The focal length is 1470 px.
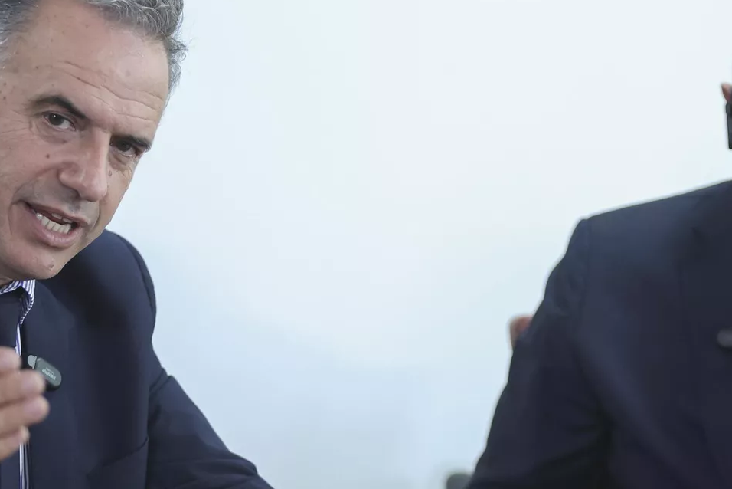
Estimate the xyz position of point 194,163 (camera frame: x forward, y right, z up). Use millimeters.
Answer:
(3201, -372, 175)

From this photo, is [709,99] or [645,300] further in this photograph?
[709,99]

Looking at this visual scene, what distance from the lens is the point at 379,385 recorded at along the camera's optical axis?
339 cm

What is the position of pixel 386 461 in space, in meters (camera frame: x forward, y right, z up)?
(3.40, 0.05, -0.50)

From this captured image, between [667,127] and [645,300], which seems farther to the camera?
[667,127]

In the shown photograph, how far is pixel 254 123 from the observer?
323cm

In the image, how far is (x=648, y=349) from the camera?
2.33 metres

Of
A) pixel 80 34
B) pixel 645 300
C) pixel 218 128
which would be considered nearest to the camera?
pixel 80 34

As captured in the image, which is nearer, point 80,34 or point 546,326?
point 80,34

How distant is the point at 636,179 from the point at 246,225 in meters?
0.95

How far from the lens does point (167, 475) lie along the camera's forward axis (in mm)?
1819

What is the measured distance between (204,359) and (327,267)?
35 cm

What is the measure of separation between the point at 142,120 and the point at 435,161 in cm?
172

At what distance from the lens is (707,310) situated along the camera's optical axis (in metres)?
2.33

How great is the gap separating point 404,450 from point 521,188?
67 centimetres

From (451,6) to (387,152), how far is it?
1.19ft

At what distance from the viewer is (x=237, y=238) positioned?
3247mm

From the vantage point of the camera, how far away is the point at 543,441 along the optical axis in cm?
233

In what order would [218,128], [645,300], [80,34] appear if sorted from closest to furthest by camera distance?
[80,34] < [645,300] < [218,128]

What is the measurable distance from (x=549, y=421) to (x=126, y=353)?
801 millimetres

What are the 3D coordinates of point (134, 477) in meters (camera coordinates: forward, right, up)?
(1.77, -0.28, -0.28)

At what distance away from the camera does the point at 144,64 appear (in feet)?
5.52

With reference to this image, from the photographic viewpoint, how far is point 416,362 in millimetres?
3407
